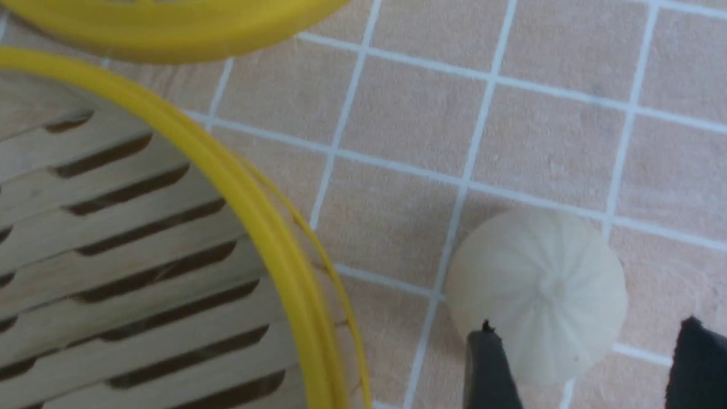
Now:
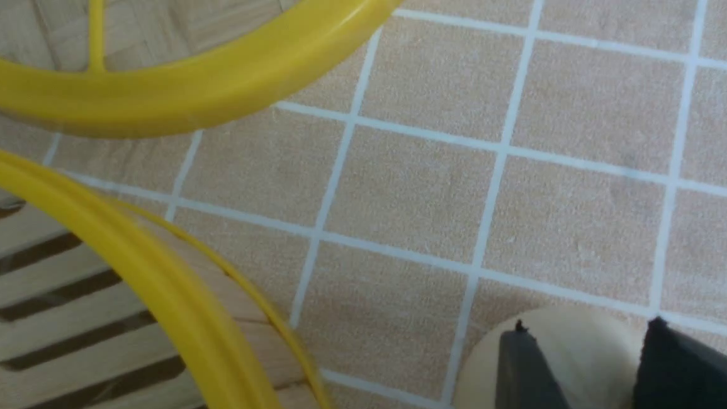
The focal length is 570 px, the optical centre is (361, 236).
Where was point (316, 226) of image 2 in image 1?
[332, 144]
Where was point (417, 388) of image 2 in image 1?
[414, 277]
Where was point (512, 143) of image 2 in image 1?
[500, 73]
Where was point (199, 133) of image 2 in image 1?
[231, 60]
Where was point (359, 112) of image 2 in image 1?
[370, 44]
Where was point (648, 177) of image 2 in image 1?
[611, 104]
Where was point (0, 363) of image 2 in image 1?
[75, 249]
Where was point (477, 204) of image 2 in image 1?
[469, 126]
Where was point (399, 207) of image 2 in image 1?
[402, 129]
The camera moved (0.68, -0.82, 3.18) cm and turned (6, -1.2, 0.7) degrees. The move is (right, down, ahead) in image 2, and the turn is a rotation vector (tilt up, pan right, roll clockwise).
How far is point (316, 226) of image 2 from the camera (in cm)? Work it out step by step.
In image 1: (332, 144)
Lens distortion: small
Without the rotation = (332, 144) rotated by (-6, 1.2, -0.7) degrees = (343, 205)
Disparity in x = 343 - 316 = 27 px
Pixels from centre = 343 - 361 = -18 px
Depth = (focal length × move right - pixels from centre × move ahead) / disparity = (570 × 0.68 - (-18) × 3.18) / 27 = (387.6 - (-57.24)) / 27 = 444.84 / 27 = 16.5 cm
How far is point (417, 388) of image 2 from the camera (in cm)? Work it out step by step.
In image 1: (414, 277)
Lens distortion: small
Without the rotation = (414, 277) rotated by (-6, 1.2, -0.7) degrees = (428, 337)
Disparity in y = 337 - 388 = -51 px
Pixels from centre = 337 - 236 = 101 px
Depth = (focal length × move down - pixels from centre × move ahead) / disparity = (570 × (-0.82) - 101 × 3.18) / (-51) = (-467.4 - 321.18) / (-51) = -788.58 / (-51) = 15.5 cm
